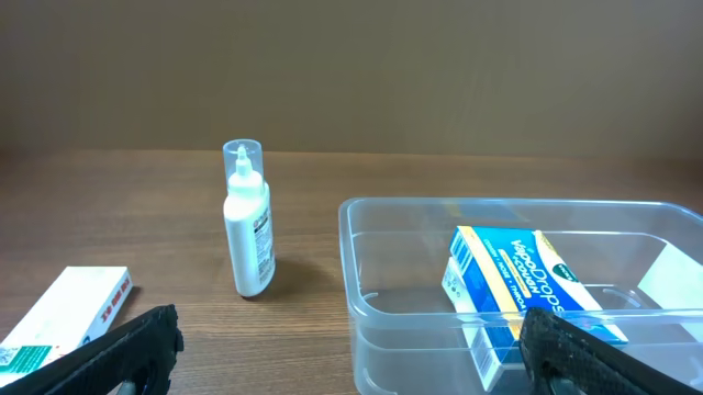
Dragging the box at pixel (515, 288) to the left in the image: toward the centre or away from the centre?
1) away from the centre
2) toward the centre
2
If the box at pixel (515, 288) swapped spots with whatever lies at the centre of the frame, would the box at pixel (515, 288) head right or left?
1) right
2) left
2
